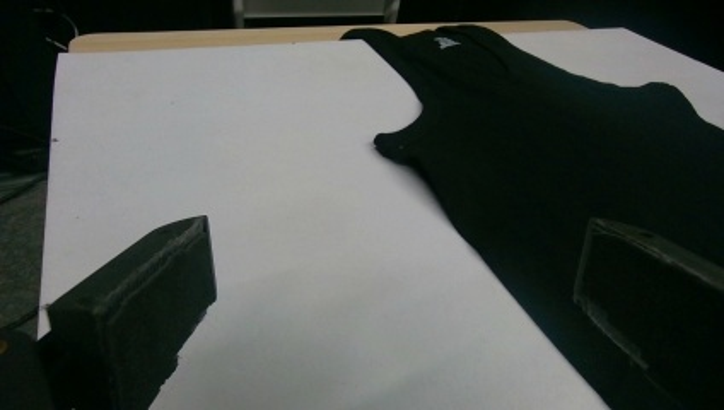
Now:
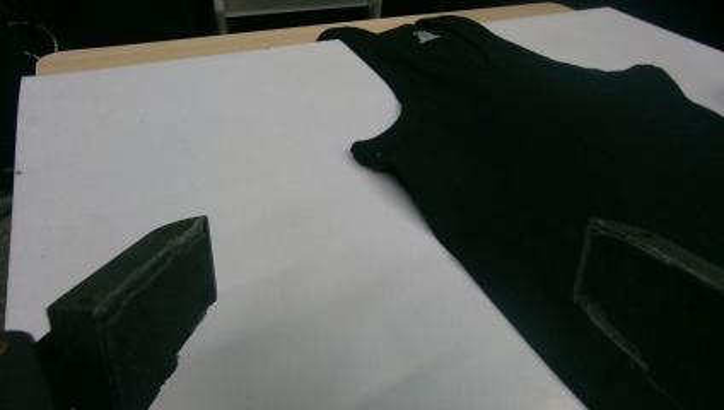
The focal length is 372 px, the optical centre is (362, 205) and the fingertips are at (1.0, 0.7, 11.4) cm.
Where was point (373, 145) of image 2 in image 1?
[396, 138]
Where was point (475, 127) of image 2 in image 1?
[493, 129]
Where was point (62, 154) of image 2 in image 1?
[95, 127]
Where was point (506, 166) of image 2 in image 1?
[522, 166]
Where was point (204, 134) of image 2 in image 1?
[232, 117]
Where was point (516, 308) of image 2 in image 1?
[531, 299]
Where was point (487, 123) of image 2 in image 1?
[505, 126]
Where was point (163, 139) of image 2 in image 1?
[192, 119]
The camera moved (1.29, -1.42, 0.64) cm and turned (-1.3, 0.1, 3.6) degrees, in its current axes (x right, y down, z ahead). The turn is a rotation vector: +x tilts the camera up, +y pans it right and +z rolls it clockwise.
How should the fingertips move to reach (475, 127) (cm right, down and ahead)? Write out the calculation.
Same point in image 1: (493, 129)
Lens distortion: small
Corrected for the turn = (493, 129) rotated by (1.3, -0.1, -3.6) degrees = (488, 112)
Parallax in y = 112 - 127 = -15 px
Pixels from centre = 112 - 205 = -93 px
Depth = (focal length · move down - pixels from centre · move ahead) / parallax = (372 · (-1.42) - (-93) · 0.64) / (-15) = (-528.24 - (-59.52)) / (-15) = -468.72 / (-15) = 31.2 cm
Right of the camera = (x - centre x) · depth / focal length = (475 - 362) · 31.2 / 372 = 9.5 cm
Down from the camera = (y - centre y) · depth / focal length = (127 - 205) · 31.2 / 372 = -6.5 cm
Offset = (right, down, depth) - fingertips = (9.5, -6.5, 31.2) - (1.0, 0.7, 11.4) = (8.5, -7.2, 19.8) cm
Between the fingers? no
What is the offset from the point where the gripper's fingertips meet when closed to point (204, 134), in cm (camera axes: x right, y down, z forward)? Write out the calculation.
Same point in image 1: (232, 117)
Lens distortion: small
Corrected for the turn = (232, 117) rotated by (1.3, -0.1, -3.6) degrees = (225, 116)
Parallax in x = 225 - 204 = 21 px
Pixels from centre = 225 - 362 = -137 px
Depth = (focal length · move right - pixels from centre · move ahead) / parallax = (372 · 1.29 - (-137) · 0.64) / 21 = (479.88 - (-87.68)) / 21 = 567.56 / 21 = 27.0 cm
Right of the camera = (x - centre x) · depth / focal length = (204 - 362) · 27.0 / 372 = -11.5 cm
Down from the camera = (y - centre y) · depth / focal length = (134 - 205) · 27.0 / 372 = -5.2 cm
Offset = (right, down, depth) - fingertips = (-11.5, -5.2, 27.0) - (1.0, 0.7, 11.4) = (-12.5, -5.9, 15.6) cm
Between the fingers? no
